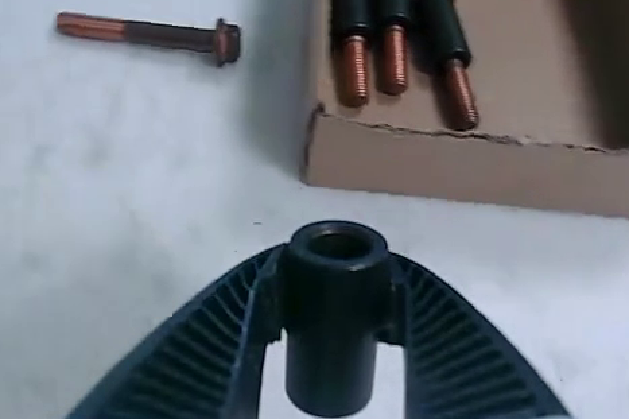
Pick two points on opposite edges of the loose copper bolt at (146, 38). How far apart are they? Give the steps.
True span ≈ 7.2 cm
Edge pixels: (65, 35), (240, 43)
Span in pixels = √((240 − 65)² + (43 − 35)²) = 175 px
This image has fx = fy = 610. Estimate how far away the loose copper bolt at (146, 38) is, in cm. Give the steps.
Distance from the camera = focal length × true span / span in pixels = 610 × 7.2 / 175 = 25.1 cm
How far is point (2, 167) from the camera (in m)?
0.22
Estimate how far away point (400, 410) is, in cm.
19.6
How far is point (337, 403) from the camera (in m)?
0.13
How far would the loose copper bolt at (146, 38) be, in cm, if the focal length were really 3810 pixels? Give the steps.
Distance from the camera = focal length × true span / span in pixels = 3810 × 7.2 / 175 = 156.8 cm
